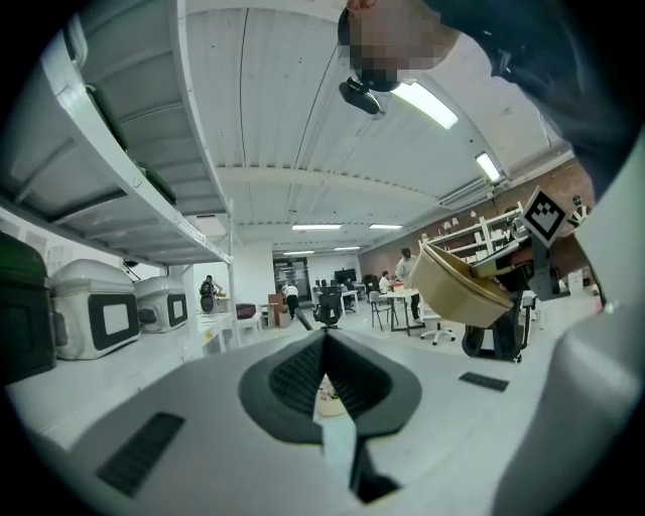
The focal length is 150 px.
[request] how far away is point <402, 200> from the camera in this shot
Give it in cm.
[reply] 340
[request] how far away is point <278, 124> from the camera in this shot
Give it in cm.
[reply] 133
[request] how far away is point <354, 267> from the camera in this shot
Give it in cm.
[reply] 550
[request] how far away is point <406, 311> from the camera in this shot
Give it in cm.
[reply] 242
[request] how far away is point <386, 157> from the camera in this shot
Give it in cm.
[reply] 202
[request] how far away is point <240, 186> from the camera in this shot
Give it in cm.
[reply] 222
